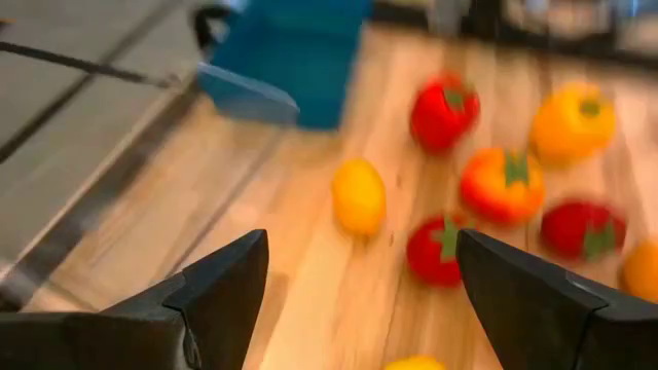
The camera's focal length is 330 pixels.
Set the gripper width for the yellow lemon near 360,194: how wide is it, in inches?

Approx. 2.0 inches

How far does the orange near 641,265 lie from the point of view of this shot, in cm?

Approx. 30.7 centimetres

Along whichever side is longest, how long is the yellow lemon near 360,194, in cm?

Approx. 7.6 centimetres

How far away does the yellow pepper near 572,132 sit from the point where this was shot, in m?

Approx. 0.365 metres

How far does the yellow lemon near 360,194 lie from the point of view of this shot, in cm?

Approx. 32.7 centimetres

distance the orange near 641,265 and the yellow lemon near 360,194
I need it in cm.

Approx. 26.9 centimetres

